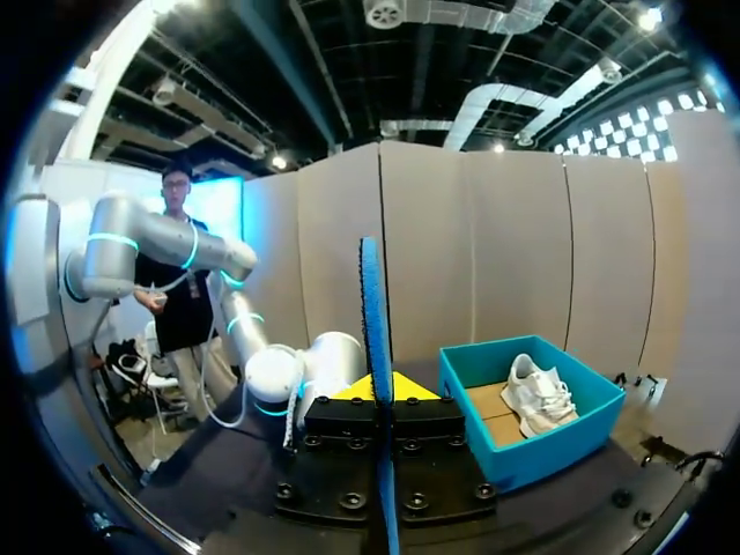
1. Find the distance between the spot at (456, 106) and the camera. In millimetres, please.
I'd say 3902mm.
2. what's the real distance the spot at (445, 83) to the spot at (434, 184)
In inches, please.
About 167.1in.
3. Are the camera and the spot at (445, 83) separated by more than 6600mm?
no
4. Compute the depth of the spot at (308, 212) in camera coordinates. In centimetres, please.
178.7cm or so.
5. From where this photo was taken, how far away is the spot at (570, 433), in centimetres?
Depth: 24.1cm.
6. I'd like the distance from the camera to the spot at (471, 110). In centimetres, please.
367.5cm or so.
